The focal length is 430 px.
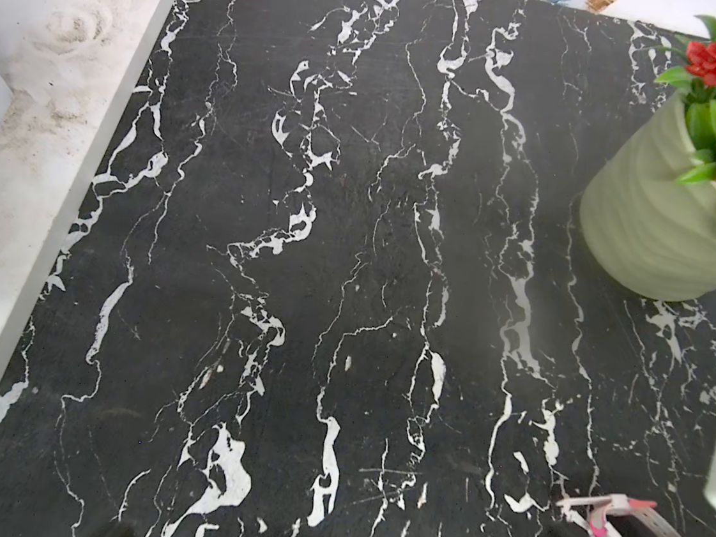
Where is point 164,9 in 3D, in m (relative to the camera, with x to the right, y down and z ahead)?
(-0.151, -0.187, 0.342)

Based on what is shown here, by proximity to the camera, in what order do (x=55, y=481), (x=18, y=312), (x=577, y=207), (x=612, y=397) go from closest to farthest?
(x=55, y=481), (x=18, y=312), (x=612, y=397), (x=577, y=207)

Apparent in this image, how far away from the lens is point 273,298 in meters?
0.259

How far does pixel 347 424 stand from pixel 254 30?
29.4 centimetres

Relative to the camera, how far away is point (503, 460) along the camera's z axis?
236 mm

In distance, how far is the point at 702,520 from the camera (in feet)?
0.774

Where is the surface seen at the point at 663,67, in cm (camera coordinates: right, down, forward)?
(26.1, -16.0, 39.3)

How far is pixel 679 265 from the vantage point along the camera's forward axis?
249 millimetres

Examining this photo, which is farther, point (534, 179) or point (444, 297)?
point (534, 179)

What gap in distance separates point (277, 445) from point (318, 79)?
252mm

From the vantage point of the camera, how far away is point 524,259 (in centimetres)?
29.4

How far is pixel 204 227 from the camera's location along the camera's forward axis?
0.273 meters

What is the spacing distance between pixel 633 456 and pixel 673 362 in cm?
6.7

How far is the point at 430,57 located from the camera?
0.364m

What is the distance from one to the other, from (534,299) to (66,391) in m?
0.281

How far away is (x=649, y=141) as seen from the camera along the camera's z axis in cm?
24.6

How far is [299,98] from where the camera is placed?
1.078 feet

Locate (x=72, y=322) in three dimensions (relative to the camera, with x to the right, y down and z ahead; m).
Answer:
(-0.164, 0.029, 0.237)

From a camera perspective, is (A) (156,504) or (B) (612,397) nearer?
(A) (156,504)

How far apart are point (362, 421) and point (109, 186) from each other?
0.214 metres

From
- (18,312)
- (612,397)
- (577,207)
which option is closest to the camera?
(18,312)

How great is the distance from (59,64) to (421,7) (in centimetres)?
28.5
